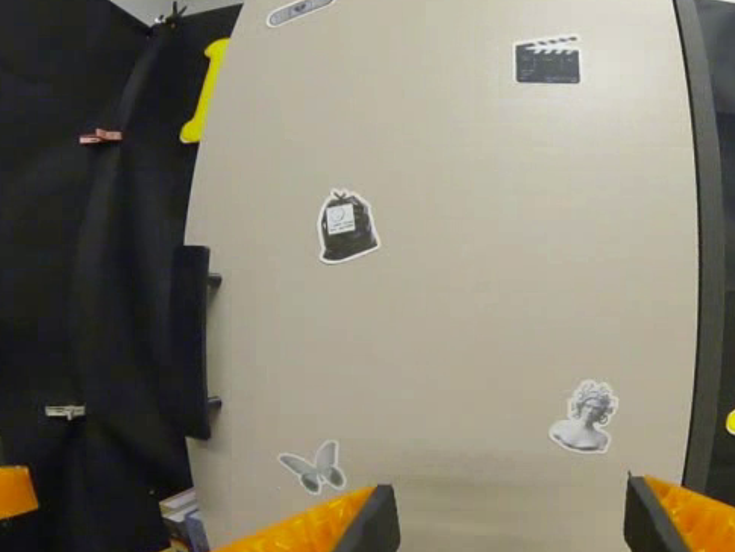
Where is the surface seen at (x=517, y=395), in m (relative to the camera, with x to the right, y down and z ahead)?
(0.080, 0.075, 0.252)

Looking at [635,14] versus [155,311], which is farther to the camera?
[155,311]

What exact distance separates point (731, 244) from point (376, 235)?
25.81 inches

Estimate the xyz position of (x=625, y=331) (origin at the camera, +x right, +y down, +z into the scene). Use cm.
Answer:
(13.3, 3.4, 22.7)

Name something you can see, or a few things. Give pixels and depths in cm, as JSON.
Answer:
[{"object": "cabinet door", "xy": [453, 317], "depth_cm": 27.2}]

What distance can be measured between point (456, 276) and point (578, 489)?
15.6 cm

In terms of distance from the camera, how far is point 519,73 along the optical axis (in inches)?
10.65

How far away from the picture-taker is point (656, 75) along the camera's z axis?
0.748 ft

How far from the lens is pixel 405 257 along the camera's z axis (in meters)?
0.287

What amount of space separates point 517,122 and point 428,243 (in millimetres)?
99

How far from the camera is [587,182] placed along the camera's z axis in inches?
9.63

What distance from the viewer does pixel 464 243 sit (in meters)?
0.273

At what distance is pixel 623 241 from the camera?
23.2cm

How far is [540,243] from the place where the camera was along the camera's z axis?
25.4 centimetres

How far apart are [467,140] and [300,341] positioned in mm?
176

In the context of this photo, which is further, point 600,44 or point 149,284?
point 149,284

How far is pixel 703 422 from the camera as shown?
19.9cm

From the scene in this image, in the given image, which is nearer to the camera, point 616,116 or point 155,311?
point 616,116
